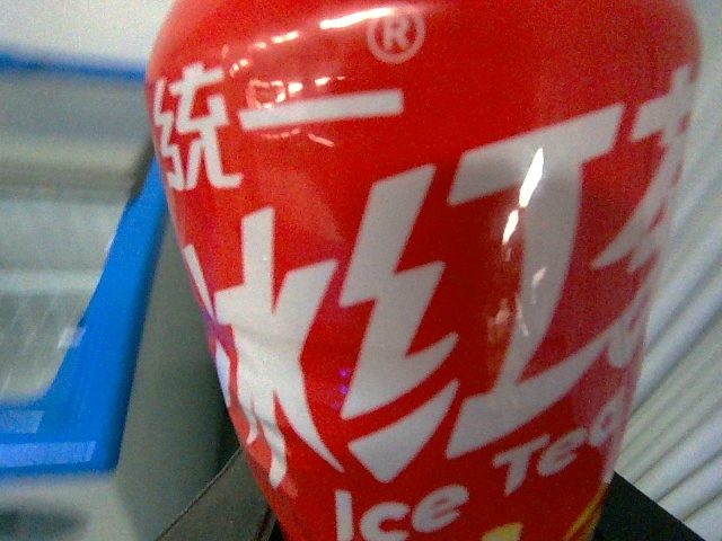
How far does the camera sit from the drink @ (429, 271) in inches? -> 2.1
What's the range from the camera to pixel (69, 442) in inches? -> 10.5
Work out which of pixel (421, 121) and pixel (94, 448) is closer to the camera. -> pixel (421, 121)
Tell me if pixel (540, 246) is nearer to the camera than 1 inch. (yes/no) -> No.
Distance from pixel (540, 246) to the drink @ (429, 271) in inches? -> 0.6
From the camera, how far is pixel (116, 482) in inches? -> 11.1
